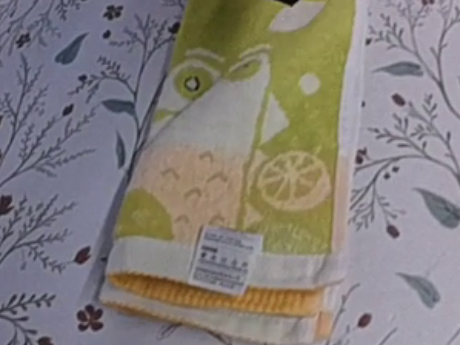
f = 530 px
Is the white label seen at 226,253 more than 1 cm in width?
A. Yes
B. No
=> A
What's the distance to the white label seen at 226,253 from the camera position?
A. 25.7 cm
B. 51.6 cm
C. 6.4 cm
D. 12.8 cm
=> A
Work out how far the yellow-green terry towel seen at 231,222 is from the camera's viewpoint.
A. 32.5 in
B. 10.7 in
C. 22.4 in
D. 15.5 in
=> B
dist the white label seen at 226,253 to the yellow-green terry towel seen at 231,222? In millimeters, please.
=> 20 mm
